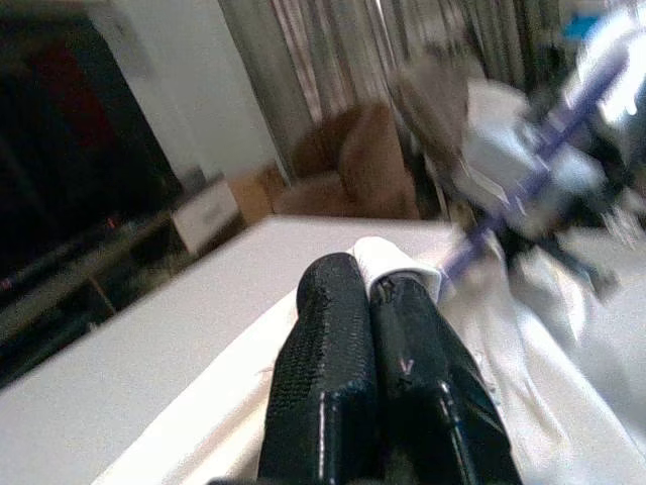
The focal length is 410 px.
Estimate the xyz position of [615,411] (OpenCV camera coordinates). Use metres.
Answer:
(0.166, 0.098, 0.239)

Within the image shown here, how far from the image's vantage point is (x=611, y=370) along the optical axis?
26.4cm

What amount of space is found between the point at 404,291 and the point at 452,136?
0.881 metres

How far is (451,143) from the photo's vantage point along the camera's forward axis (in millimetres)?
884

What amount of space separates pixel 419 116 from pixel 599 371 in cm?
70.4

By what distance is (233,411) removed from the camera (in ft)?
0.307

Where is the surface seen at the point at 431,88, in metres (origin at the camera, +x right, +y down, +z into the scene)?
(0.231, -0.341, 0.913)

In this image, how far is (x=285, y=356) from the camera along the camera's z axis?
63mm

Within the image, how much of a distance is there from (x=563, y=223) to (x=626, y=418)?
5.01 inches

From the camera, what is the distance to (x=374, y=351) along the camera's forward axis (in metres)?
0.065

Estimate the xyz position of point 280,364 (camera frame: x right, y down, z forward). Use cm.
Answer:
(-0.7, 1.9, 6.3)

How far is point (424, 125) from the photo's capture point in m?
0.880

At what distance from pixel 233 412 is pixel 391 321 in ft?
0.159

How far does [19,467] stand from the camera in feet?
1.417

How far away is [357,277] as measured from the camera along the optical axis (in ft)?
0.277

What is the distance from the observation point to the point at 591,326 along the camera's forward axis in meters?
0.297
